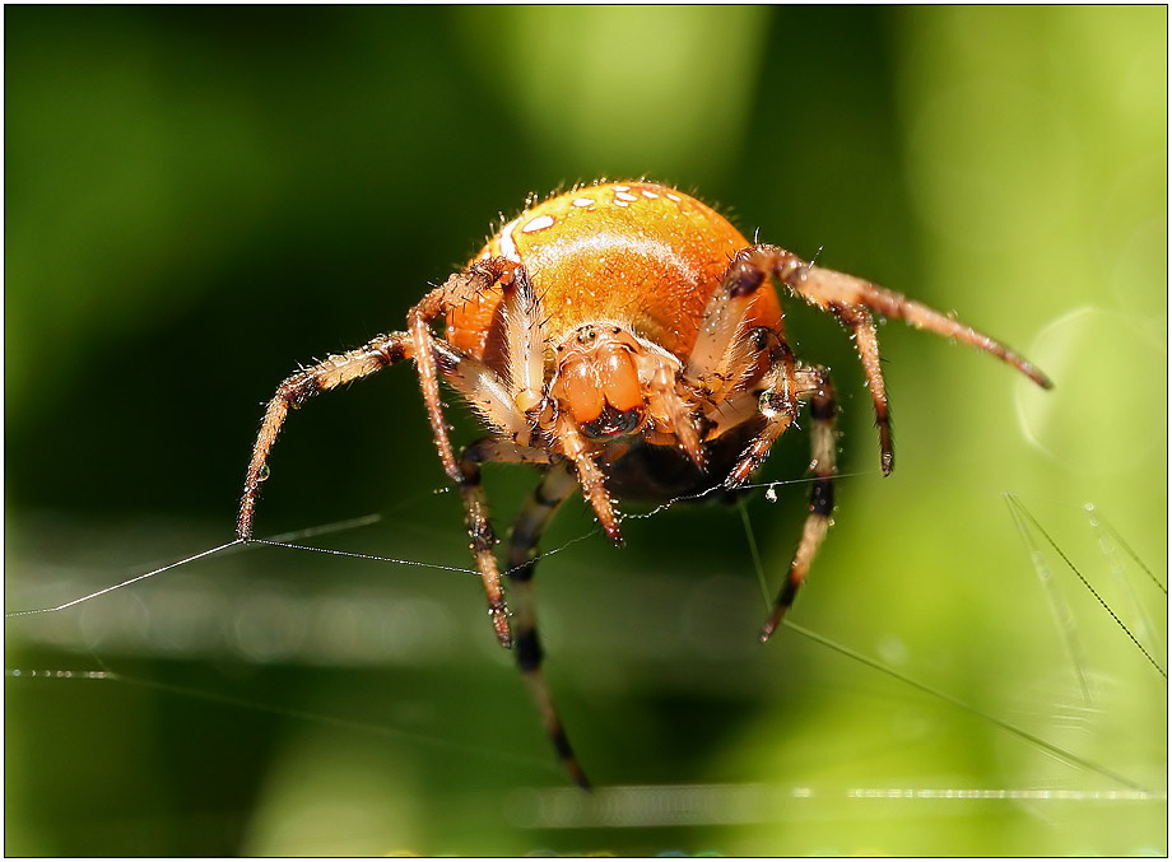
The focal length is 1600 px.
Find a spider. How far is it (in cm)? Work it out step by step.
Location: (619, 373)
Opposite edges: (250, 462), (995, 341)
Size in the image = √((995 - 250)² + (462 - 341)²) = 755 px
Physical size ≈ 3.0 cm
Distance from the camera = focal length × physical size / size in the image = 1600 × 3.0 / 755 = 6.4 cm
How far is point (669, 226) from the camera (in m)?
0.064
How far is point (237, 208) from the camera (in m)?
0.091
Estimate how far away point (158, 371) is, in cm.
9.2
